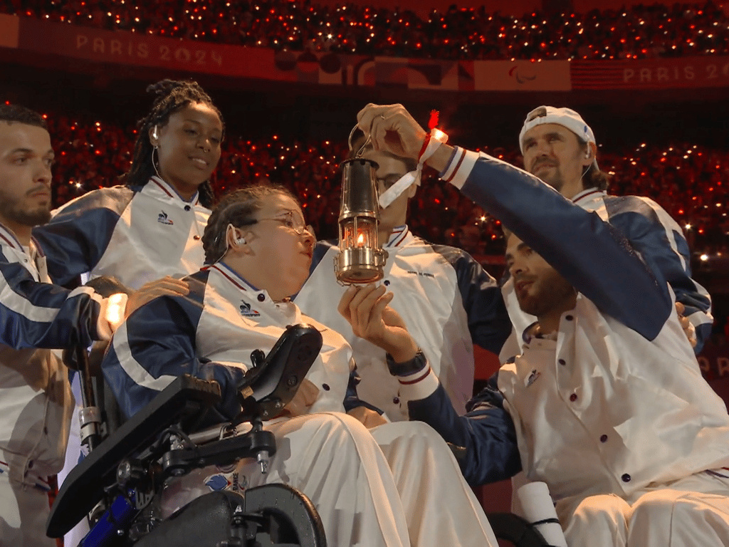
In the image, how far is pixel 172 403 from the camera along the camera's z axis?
206 centimetres

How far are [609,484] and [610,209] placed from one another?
1082 mm

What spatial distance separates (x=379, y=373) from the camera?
3.58 m

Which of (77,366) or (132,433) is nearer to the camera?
(132,433)

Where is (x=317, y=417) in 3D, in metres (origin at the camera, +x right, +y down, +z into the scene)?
(-0.12, 0.36, 2.23)

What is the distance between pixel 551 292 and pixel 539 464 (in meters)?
0.58

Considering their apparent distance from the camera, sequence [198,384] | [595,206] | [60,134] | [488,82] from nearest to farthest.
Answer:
[198,384], [595,206], [60,134], [488,82]

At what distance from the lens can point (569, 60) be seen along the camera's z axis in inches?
517

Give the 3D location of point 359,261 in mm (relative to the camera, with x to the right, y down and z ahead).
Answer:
(-13, -33, 2392)

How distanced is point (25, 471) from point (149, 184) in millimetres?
1639

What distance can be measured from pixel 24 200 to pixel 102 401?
2.93 feet

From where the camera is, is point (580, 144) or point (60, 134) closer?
point (580, 144)

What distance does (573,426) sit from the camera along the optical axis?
2948 millimetres

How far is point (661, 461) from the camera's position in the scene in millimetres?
2645

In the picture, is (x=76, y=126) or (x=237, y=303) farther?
(x=76, y=126)

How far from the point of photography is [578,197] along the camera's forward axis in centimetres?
351

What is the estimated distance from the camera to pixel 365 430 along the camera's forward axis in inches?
87.8

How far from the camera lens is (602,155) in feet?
45.0

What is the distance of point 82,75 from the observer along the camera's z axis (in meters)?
12.1

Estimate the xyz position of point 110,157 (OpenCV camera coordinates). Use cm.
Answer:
(-324, -148, 1133)

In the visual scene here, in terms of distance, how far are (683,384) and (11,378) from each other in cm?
210

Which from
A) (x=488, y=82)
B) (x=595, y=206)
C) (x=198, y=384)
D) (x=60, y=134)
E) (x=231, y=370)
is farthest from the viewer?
(x=488, y=82)

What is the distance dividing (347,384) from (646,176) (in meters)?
10.9
